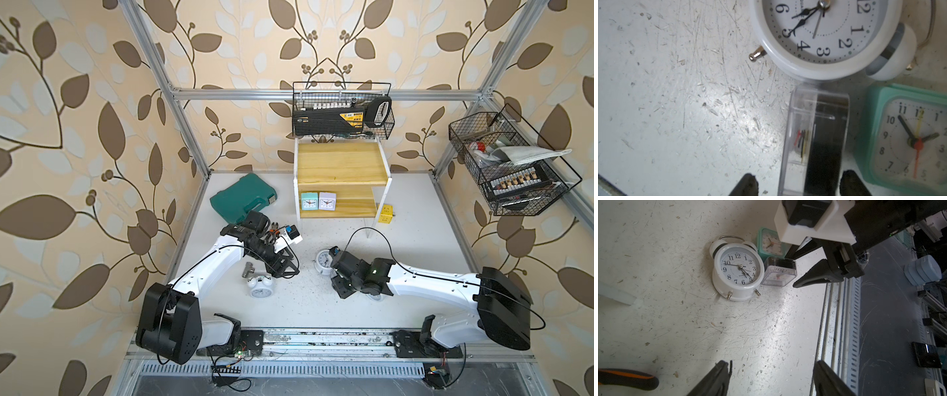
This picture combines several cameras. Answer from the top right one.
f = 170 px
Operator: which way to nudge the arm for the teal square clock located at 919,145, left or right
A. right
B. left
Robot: A
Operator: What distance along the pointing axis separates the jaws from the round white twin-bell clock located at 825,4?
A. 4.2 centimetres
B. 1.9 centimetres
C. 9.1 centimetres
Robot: A
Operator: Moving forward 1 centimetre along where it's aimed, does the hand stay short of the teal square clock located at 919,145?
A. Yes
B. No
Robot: A
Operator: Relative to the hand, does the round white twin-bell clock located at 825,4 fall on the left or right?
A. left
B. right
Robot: B
